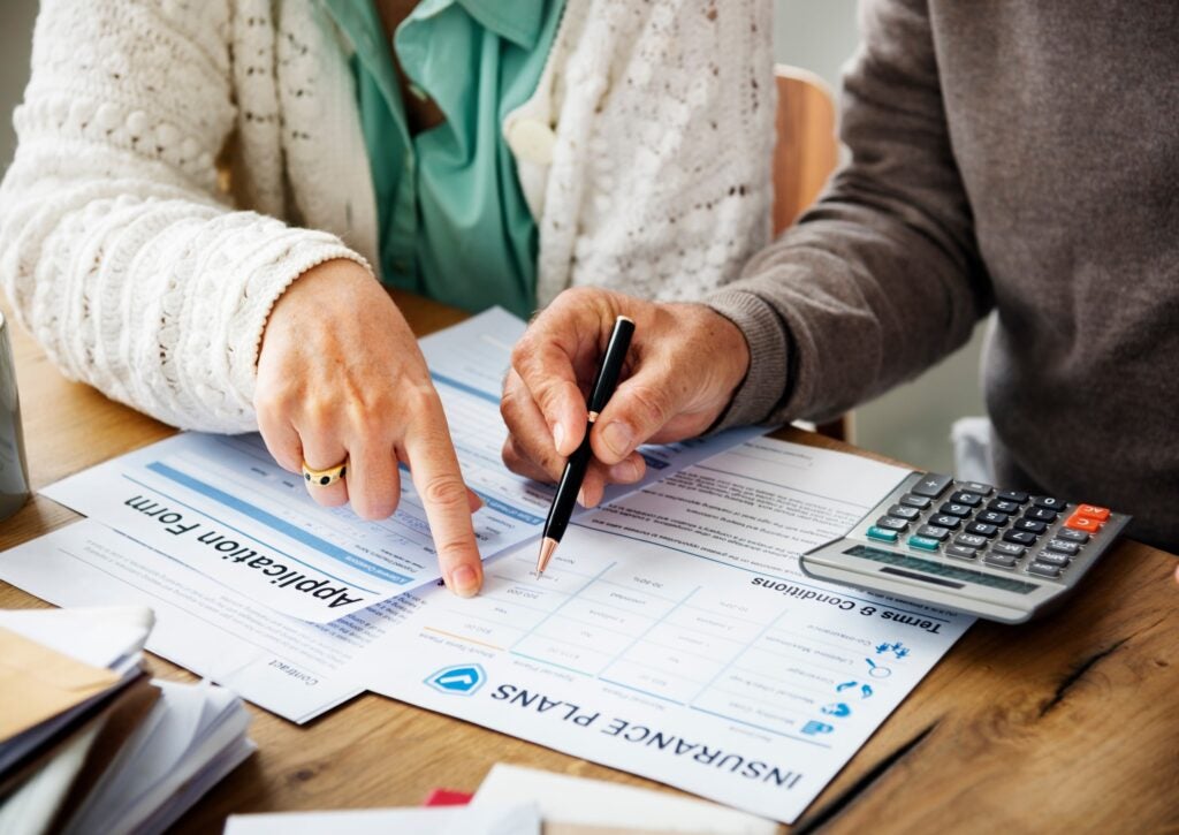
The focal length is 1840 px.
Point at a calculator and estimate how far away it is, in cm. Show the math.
Position in the image: (971, 546)
Edge pixels: (800, 558), (1112, 544)
Span in pixels = sqrt((1112 - 800)**2 + (558 - 544)**2) = 312 px
Physical span ~ 14.1 cm
Distance = focal length * physical span / span in pixels = 1840 * 14.1 / 312 = 83.2 cm
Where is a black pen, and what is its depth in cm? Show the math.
Position in the image: (584, 450)
Edge pixels: (539, 574), (626, 318)
Span in pixels = sqrt((626 - 539)**2 + (574 - 318)**2) = 270 px
Physical span ~ 13.1 cm
Distance = focal length * physical span / span in pixels = 1840 * 13.1 / 270 = 89.3 cm
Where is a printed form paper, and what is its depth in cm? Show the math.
Position in the image: (313, 539)
Edge pixels: (43, 492), (750, 433)
Span in pixels = sqrt((750 - 43)**2 + (492 - 433)**2) = 709 px
Physical span ~ 35.5 cm
Distance = focal length * physical span / span in pixels = 1840 * 35.5 / 709 = 92.1 cm
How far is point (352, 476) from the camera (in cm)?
89.2
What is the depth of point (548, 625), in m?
0.823
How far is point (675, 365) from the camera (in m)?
0.934
